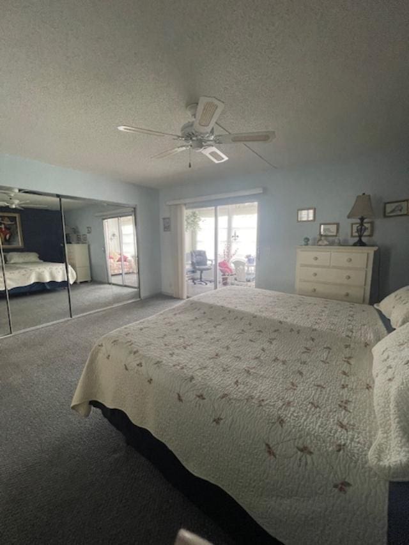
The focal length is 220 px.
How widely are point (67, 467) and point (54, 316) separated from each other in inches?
113

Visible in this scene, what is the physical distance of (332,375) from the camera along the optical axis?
3.55 feet

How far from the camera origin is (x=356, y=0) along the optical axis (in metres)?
1.06

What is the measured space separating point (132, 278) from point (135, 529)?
13.9 feet

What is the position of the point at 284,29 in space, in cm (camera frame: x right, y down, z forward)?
(43, -130, 120)

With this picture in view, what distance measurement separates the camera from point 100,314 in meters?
3.97

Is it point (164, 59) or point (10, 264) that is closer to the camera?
point (164, 59)

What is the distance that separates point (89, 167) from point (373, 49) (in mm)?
3507

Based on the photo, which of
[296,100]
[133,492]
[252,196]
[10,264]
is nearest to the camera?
[133,492]

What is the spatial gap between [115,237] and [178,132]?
9.31ft

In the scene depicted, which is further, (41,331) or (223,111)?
(41,331)

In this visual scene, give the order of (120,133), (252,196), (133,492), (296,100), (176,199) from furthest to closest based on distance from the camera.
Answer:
(176,199)
(252,196)
(120,133)
(296,100)
(133,492)

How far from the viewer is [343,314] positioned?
191 centimetres

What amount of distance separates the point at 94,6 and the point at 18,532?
8.34ft

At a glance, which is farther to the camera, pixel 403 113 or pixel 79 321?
pixel 79 321

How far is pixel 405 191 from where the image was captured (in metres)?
2.71

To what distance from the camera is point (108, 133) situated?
2.33 meters

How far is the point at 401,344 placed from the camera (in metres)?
1.02

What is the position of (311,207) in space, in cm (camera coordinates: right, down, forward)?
(160, -97, 334)

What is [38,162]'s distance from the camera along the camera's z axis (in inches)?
124

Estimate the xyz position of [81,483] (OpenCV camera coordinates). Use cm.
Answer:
(-70, 120, 128)

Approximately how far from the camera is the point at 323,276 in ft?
9.62

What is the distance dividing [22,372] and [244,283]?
14.5 ft
